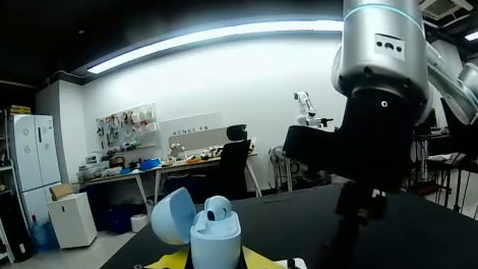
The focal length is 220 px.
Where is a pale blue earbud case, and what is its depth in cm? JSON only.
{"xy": [215, 253], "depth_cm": 8.8}
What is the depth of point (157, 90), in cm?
308.9
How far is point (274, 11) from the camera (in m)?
2.276
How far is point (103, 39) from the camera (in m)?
2.596
